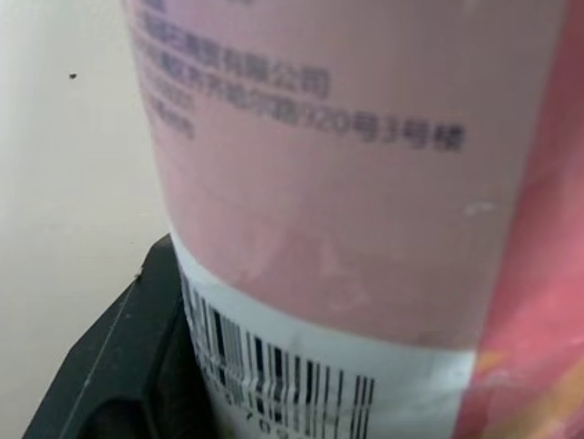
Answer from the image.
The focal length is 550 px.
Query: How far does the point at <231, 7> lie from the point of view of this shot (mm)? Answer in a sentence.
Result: The point at <231, 7> lies at roughly 42mm from the camera.
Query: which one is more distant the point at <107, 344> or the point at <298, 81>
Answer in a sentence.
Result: Of the pair the point at <107, 344> and the point at <298, 81>, the one farther out is the point at <107, 344>.
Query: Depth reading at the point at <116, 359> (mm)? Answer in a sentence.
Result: Looking through the camera, the point at <116, 359> is about 65mm away.
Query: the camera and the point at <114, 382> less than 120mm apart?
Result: Yep
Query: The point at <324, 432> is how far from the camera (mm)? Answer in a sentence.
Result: The camera is separated from the point at <324, 432> by 58mm.
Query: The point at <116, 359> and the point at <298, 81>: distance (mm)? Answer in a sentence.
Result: Taking depth into account, the point at <116, 359> and the point at <298, 81> are 40mm apart.
